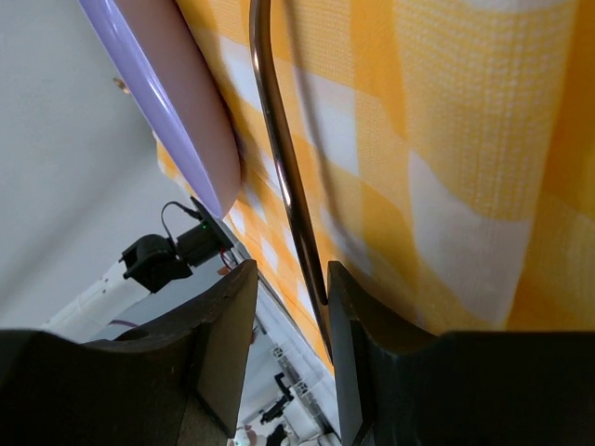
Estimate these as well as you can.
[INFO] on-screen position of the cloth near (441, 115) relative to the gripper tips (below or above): Above.
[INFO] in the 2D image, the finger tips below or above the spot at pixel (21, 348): Above.
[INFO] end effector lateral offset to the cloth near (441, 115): Right by 3 cm.
